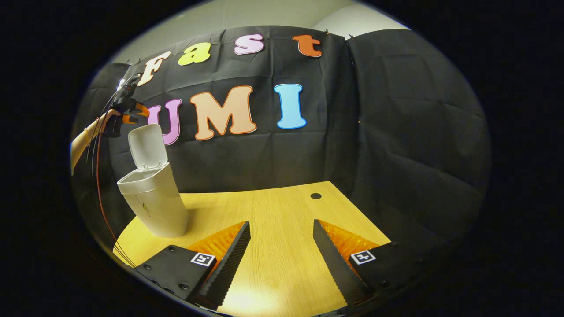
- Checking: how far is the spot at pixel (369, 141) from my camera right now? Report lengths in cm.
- Roughly 72.1 cm
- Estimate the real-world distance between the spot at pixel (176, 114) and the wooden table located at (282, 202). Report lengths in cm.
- Roughly 80.9 cm
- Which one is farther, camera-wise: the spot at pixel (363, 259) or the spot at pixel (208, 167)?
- The spot at pixel (208, 167)
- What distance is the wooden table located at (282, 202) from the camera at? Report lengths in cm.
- Roughly 66.4 cm
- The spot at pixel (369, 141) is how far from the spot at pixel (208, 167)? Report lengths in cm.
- Roughly 96.5 cm
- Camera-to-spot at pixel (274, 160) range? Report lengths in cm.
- Roughly 79.4 cm
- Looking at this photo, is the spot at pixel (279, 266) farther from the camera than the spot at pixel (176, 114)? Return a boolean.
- False
